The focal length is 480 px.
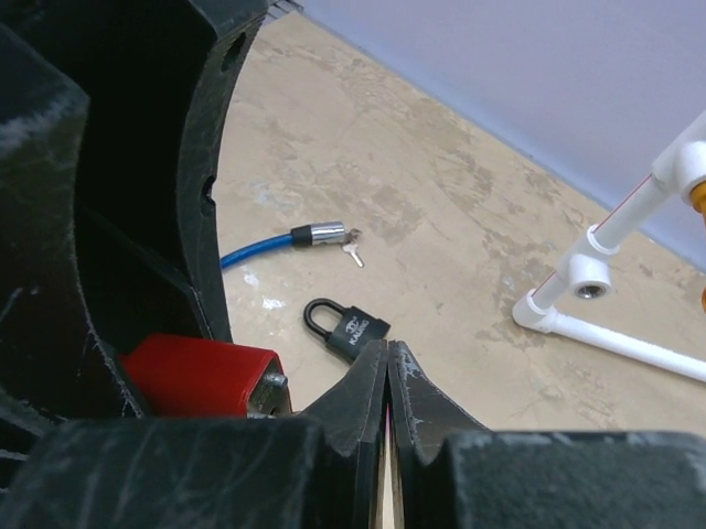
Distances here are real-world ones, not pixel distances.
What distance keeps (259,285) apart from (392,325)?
0.15m

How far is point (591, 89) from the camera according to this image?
2.153 feet

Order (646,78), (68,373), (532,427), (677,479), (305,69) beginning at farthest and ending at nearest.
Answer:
(305,69)
(646,78)
(532,427)
(68,373)
(677,479)

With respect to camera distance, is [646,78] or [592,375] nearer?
[592,375]

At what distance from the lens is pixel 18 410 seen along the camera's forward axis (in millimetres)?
64

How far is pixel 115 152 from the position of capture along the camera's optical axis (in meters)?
0.08

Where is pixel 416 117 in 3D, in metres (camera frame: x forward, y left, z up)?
(0.740, -0.099, 0.228)

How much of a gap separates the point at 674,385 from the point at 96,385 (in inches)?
26.84

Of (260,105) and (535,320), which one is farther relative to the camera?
(260,105)

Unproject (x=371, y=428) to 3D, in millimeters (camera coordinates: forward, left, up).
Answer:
(78, -3, -27)

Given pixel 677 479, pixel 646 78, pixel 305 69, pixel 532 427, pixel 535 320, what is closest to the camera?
pixel 677 479

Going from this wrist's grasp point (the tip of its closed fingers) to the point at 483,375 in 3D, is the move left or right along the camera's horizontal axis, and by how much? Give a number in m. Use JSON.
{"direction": "right", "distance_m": 0.137}

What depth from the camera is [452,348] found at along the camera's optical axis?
536mm

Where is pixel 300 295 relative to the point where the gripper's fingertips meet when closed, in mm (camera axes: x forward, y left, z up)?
(386, 67, -7)

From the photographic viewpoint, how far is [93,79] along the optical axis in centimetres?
6.9

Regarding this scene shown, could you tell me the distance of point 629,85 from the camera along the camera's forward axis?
62.6cm

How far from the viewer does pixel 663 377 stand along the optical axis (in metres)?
0.57

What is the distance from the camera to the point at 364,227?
23.75 inches

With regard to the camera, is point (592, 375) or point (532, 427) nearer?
point (532, 427)

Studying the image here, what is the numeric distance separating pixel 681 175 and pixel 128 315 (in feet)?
1.18

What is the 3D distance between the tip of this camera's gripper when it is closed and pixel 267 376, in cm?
5.6

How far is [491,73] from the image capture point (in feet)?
2.38

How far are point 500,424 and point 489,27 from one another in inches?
21.72

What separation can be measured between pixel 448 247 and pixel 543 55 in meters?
0.32

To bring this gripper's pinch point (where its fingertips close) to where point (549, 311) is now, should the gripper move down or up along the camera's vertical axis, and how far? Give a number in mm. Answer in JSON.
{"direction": "down", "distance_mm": 27}

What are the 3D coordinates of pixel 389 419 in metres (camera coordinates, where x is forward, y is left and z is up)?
(0.088, -0.007, -0.029)

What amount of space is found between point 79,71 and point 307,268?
490 millimetres
